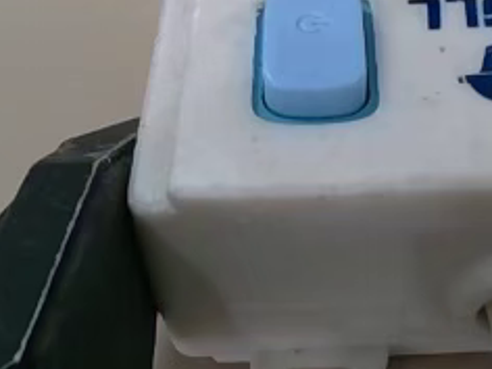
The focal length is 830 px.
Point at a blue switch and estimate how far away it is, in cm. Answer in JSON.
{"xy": [311, 44], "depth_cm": 8.5}
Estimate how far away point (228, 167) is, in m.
0.08
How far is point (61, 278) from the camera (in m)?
0.06
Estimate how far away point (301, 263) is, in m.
0.08
